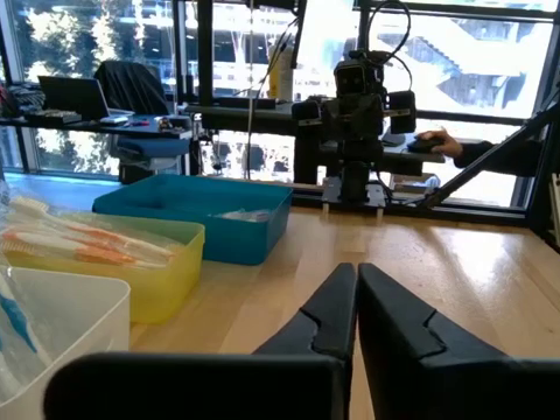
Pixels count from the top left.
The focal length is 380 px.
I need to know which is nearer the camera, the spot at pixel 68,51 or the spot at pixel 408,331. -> The spot at pixel 408,331.
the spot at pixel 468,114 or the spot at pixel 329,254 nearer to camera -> The spot at pixel 329,254.
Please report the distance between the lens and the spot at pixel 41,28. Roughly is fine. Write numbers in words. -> Three hundred forty-four centimetres.
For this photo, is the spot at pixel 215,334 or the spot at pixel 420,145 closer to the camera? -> The spot at pixel 215,334.
